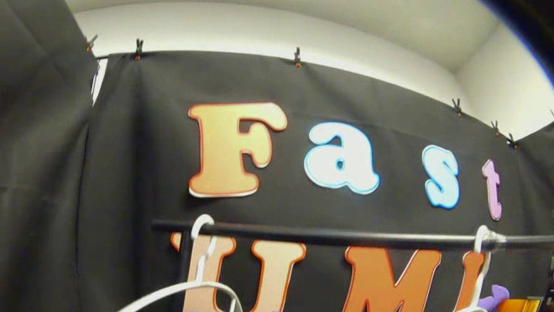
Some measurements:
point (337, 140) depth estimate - 78.0cm
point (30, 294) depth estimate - 28.2cm
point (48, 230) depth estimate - 39.3cm
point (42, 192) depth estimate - 39.6cm
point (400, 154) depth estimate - 80.0cm
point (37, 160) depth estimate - 39.2cm
